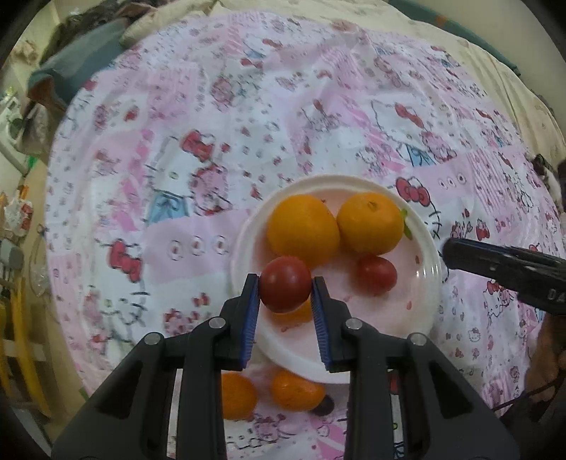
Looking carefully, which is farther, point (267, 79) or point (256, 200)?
point (267, 79)

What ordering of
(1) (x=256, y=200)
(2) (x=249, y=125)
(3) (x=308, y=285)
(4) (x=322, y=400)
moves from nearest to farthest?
(3) (x=308, y=285) → (4) (x=322, y=400) → (1) (x=256, y=200) → (2) (x=249, y=125)

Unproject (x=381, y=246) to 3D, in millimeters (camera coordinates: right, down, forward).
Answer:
(83, 16, 174)

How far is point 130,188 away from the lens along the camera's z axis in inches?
8.09

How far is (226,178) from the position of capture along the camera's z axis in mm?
221

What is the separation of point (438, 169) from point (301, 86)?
0.785ft

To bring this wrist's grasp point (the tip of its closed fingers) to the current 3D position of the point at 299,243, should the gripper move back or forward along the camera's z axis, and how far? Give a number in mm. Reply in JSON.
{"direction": "forward", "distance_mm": 35}

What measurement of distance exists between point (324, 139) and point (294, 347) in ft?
0.75

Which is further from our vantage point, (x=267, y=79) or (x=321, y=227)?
(x=267, y=79)

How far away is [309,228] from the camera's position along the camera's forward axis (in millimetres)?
166

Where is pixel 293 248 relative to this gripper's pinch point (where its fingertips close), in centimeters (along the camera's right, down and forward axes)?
(0.7, -1.8, 3.7)

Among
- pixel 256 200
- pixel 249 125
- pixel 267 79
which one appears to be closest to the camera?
pixel 256 200

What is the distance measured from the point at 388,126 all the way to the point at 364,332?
0.989 feet

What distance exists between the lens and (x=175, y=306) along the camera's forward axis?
168 mm

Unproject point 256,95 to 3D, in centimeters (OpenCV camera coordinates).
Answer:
(-4.0, -19.0, 27.2)

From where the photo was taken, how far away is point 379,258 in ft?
0.60

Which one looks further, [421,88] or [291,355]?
[421,88]

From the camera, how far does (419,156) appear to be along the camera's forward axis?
24.6 cm

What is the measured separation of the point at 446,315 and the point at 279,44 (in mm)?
569

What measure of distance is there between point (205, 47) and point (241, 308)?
49.3 cm

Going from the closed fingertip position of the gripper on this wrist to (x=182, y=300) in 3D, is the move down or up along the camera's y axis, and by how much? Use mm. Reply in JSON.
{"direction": "down", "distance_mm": 30}

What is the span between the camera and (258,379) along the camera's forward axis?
15.5 cm

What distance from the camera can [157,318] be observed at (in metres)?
0.16

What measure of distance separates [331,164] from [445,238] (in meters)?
0.16

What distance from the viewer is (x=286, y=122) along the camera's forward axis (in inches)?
9.78

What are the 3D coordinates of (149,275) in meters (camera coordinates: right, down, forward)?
(-0.128, 0.046, 0.175)

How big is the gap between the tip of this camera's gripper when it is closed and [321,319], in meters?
0.05
